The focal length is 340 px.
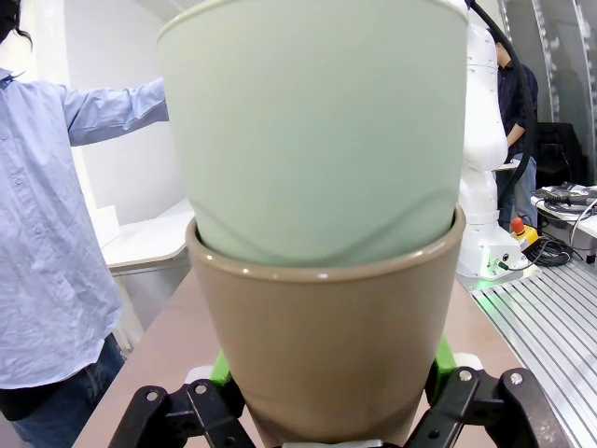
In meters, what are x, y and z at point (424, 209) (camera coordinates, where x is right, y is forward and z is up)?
(0.027, 0.066, 0.004)

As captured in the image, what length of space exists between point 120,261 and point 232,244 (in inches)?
47.74

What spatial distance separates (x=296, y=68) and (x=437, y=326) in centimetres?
7.0

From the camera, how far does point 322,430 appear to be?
0.274 feet

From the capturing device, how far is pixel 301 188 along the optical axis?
0.06m

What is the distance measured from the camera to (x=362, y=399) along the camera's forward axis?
0.08 metres

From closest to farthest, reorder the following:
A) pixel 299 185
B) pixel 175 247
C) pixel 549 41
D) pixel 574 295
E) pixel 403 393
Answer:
pixel 299 185
pixel 403 393
pixel 574 295
pixel 175 247
pixel 549 41

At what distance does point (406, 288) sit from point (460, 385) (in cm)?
4.3

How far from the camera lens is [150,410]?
8.2cm

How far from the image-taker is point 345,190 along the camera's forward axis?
60 mm

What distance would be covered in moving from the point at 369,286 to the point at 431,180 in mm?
25

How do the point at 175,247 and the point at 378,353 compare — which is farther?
the point at 175,247

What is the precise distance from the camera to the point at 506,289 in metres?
0.72

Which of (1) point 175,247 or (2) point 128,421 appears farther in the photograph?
(1) point 175,247

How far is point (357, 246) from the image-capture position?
65 mm

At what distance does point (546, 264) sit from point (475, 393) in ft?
3.13

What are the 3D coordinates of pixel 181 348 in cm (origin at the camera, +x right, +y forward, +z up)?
(-18.8, 53.5, -20.0)

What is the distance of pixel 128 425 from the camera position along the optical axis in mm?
76

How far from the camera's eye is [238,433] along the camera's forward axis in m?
0.07

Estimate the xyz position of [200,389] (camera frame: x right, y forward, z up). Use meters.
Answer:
(-0.029, 0.095, -0.049)

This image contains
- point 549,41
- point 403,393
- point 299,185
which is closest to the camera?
point 299,185

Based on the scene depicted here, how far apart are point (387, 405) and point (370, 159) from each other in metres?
0.07
